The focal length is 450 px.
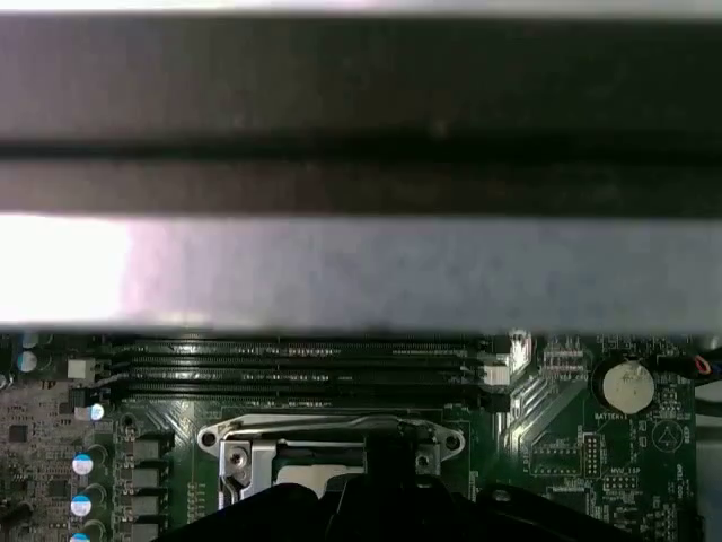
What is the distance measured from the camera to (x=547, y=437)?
0.572 feet

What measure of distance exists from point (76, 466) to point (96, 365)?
40mm

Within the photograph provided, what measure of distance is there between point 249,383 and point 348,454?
0.152ft

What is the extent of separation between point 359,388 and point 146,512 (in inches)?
3.62

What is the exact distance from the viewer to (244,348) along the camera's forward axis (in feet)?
0.570

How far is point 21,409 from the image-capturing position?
0.174 m

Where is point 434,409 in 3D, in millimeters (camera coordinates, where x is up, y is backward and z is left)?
(-51, -174, -29)

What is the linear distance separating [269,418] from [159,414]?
43 millimetres

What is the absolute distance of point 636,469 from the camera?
0.571ft

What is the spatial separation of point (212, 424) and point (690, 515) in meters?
0.191

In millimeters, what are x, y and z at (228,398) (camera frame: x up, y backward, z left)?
(-47, -174, 51)

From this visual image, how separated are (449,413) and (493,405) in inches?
0.73

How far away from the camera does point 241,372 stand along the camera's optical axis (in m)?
0.174

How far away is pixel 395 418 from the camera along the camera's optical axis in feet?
0.565

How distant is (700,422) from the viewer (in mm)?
188

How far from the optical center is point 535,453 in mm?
174

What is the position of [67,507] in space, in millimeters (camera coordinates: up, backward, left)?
(-90, -173, 114)

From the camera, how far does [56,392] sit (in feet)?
0.573
